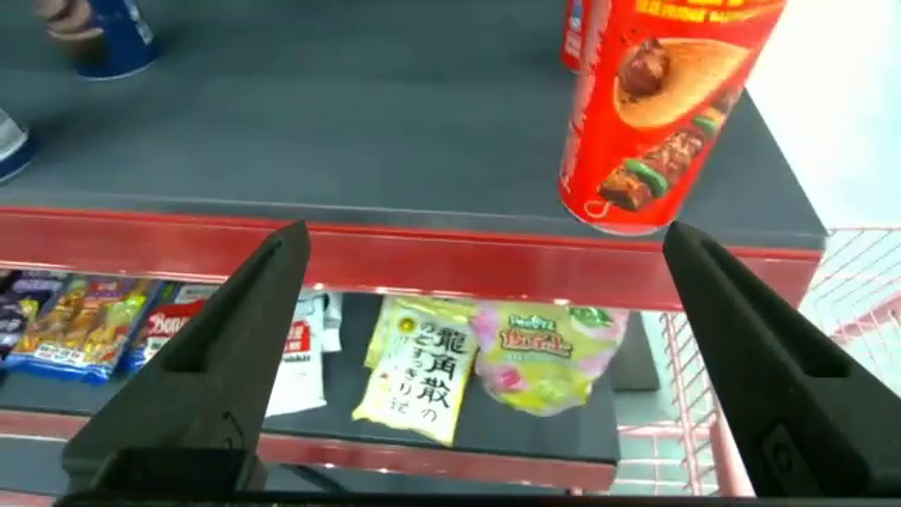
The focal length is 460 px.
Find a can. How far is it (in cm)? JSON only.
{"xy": [670, 48], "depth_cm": 16.1}
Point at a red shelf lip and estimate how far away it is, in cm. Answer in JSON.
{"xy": [601, 272], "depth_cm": 24.2}
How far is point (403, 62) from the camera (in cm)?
35.6
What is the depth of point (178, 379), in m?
0.07
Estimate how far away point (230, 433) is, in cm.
7.9
